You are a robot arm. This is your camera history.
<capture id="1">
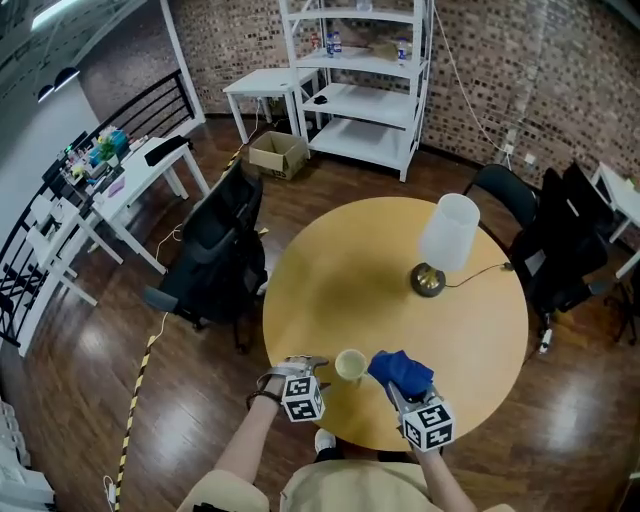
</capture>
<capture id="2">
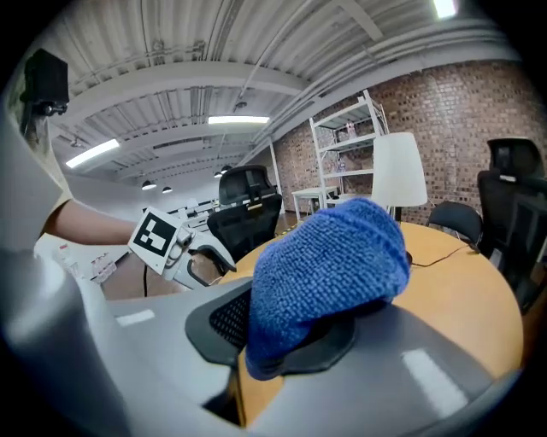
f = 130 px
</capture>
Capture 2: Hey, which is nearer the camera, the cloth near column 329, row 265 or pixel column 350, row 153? cloth near column 329, row 265
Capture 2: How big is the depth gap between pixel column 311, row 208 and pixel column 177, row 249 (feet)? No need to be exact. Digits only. 10
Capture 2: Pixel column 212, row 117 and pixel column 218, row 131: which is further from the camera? pixel column 218, row 131
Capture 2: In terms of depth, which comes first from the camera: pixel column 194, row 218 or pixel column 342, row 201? pixel column 342, row 201
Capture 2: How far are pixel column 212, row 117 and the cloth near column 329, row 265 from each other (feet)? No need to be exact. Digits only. 8
